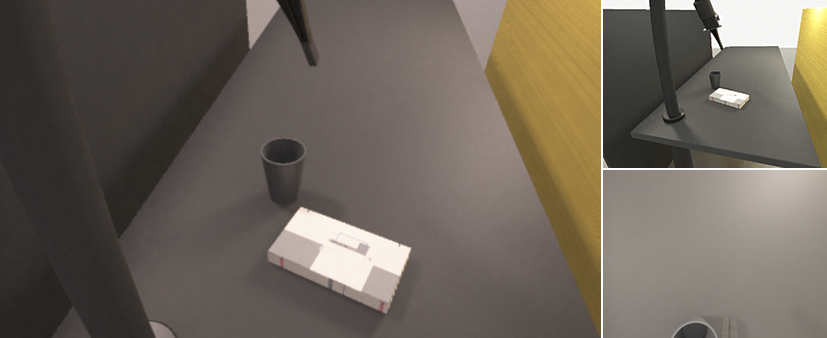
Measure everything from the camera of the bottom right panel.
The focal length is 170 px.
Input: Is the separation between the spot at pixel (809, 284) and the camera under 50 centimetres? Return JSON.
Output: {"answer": true}
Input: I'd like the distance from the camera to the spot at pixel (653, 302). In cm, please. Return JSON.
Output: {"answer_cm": 33.0}
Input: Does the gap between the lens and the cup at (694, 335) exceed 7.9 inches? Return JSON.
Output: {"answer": true}
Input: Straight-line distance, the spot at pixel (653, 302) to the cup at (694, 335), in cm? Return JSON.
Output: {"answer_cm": 9.9}
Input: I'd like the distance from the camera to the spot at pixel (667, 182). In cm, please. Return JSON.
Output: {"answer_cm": 37.0}
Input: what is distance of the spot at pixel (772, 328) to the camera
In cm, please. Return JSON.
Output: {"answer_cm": 34.6}
